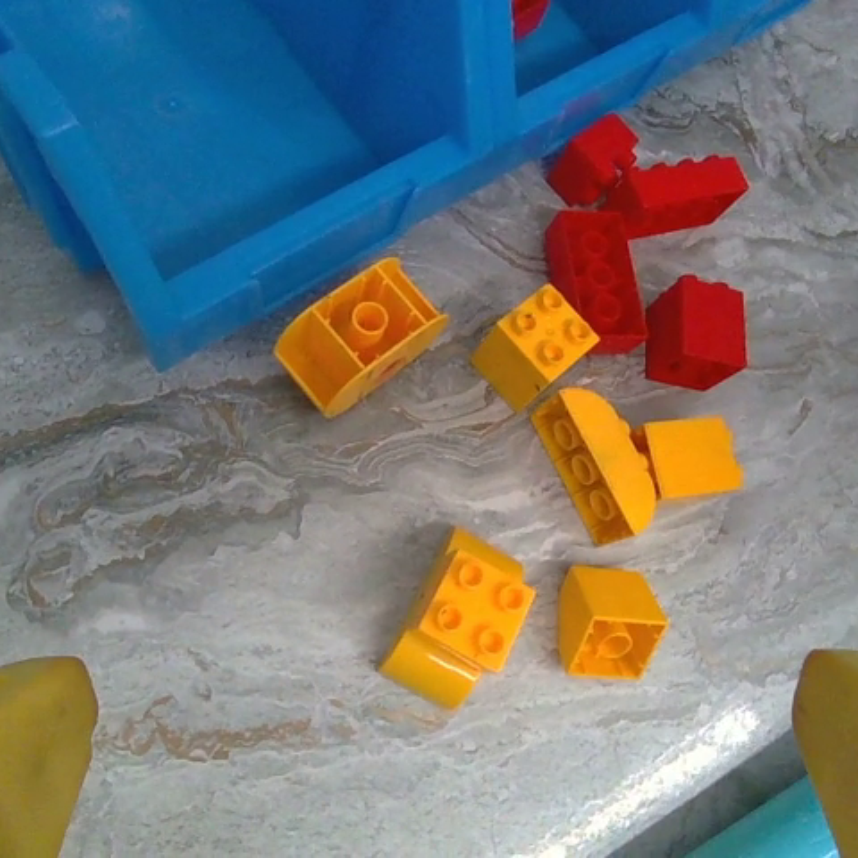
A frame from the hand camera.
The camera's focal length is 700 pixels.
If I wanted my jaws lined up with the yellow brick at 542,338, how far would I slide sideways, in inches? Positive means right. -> 1.6
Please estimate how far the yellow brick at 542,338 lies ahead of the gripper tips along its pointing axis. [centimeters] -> 19.7
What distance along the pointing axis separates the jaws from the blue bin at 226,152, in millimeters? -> 260
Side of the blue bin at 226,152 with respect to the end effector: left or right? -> left
